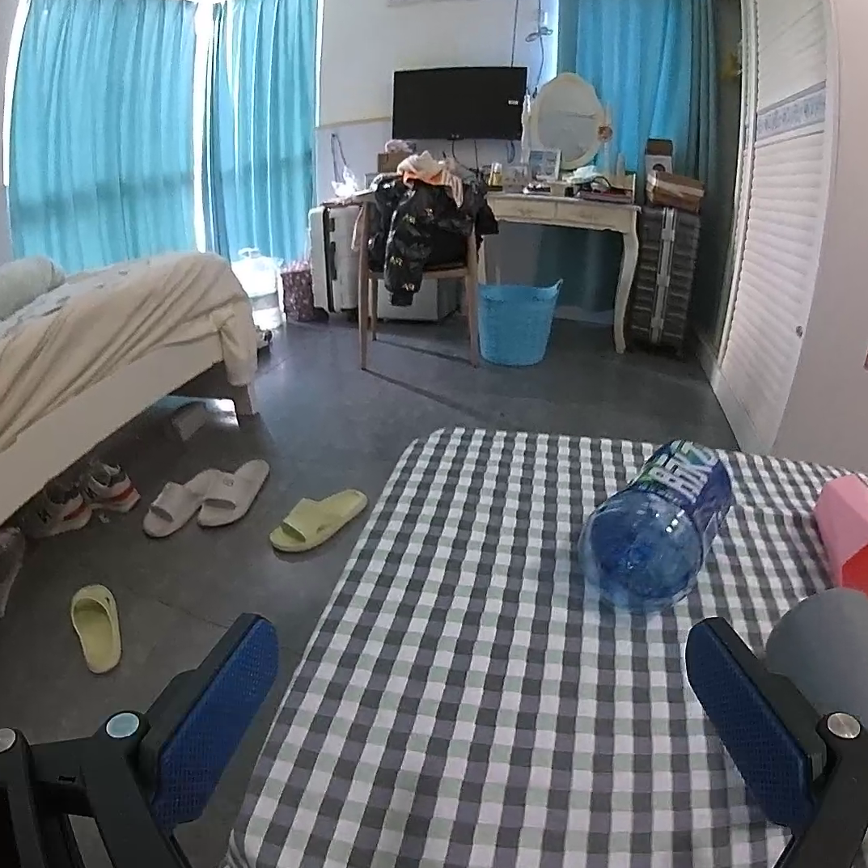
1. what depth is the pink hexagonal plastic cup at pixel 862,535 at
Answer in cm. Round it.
roughly 26 cm
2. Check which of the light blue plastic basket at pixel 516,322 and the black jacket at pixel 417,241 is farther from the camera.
the light blue plastic basket
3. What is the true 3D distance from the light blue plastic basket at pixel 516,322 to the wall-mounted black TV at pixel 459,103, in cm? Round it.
roughly 140 cm
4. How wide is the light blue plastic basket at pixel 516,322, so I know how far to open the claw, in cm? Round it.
roughly 30 cm
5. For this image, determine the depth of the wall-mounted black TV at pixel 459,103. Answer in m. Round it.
roughly 2.08 m
